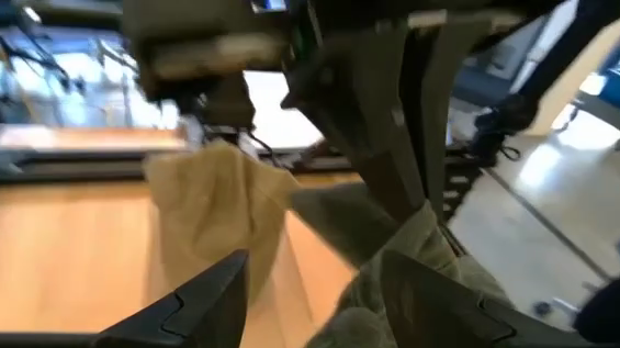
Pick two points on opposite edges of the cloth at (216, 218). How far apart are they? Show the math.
Real size ≈ 14.7 cm
Edges: (157, 207), (281, 231)
Size in the image = sqrt((281 - 157)^2 + (231 - 207)^2) = 126 px
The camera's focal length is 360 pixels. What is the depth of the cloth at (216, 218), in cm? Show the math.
Depth = focal length * real size / size in the image = 360 * 14.7 / 126 = 42.0 cm
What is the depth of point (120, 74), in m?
2.806
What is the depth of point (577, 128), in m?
3.568
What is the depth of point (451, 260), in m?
0.140
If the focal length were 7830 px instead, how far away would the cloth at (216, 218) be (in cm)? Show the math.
Depth = focal length * real size / size in the image = 7830 * 14.7 / 126 = 913.5 cm
